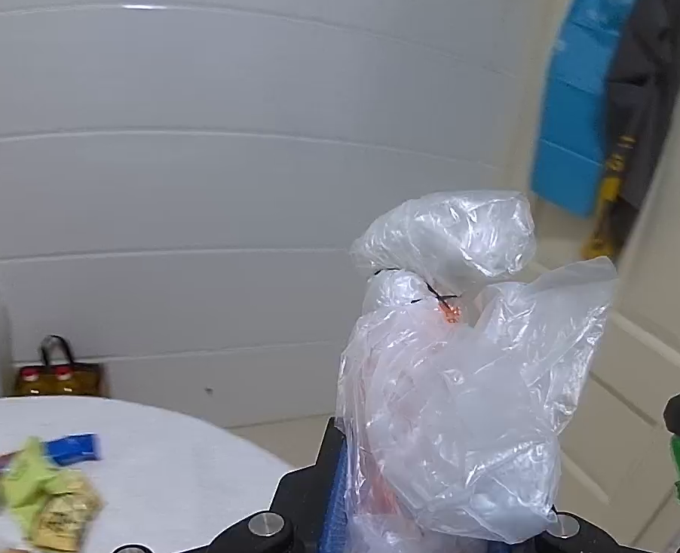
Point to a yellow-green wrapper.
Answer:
(28,471)

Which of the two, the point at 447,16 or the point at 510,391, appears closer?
the point at 510,391

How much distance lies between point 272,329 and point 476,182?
665 mm

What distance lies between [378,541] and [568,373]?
5.1 cm

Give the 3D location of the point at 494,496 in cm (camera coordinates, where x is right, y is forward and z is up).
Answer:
(2.5, 6.9, -3.7)

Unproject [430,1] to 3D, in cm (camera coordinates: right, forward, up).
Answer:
(19.8, 98.4, 67.0)

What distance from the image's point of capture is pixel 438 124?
1.11 m

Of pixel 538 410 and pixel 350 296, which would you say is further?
pixel 350 296

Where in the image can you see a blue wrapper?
(75, 447)

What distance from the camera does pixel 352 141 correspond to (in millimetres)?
1091

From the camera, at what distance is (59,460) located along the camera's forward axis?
1.044ft

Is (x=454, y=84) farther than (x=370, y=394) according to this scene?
Yes

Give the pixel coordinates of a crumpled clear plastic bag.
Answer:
[446,415]

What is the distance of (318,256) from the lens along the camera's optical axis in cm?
118.6

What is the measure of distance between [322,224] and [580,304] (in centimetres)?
107.7

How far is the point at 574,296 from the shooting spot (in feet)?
0.30

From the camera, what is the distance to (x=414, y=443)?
0.261 feet

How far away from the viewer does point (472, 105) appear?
1.11 m

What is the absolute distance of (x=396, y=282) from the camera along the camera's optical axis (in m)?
0.12
